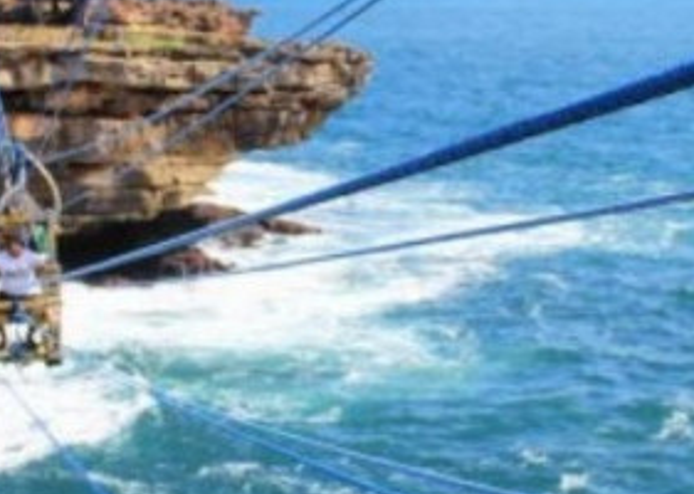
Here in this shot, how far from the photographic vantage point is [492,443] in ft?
79.9

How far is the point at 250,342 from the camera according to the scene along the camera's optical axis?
30.2m

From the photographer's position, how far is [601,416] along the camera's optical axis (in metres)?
26.0

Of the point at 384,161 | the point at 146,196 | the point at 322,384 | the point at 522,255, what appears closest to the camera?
the point at 322,384

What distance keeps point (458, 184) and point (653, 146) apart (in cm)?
1869

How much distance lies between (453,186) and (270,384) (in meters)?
28.7

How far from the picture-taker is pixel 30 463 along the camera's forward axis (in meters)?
23.1

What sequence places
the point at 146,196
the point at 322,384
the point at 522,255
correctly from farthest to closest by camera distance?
1. the point at 522,255
2. the point at 146,196
3. the point at 322,384

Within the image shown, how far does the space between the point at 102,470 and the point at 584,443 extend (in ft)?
24.1

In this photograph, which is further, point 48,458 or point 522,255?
point 522,255

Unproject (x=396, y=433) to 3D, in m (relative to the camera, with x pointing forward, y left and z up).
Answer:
(24.61, -0.76, -2.86)

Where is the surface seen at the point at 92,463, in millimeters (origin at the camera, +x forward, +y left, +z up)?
(22895, 3661, -3096)

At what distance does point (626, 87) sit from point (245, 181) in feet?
171

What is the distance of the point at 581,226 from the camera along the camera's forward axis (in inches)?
1824

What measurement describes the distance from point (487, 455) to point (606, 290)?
13.5 m

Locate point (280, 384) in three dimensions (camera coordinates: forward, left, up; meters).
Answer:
(27.17, 1.14, -2.33)

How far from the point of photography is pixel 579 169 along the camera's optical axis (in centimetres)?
6222

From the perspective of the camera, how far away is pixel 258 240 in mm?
41084

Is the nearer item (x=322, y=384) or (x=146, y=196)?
(x=322, y=384)

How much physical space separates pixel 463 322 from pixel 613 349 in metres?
3.50

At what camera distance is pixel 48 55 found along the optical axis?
31600 millimetres

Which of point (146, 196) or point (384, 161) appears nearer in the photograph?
point (146, 196)

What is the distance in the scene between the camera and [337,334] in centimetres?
3101
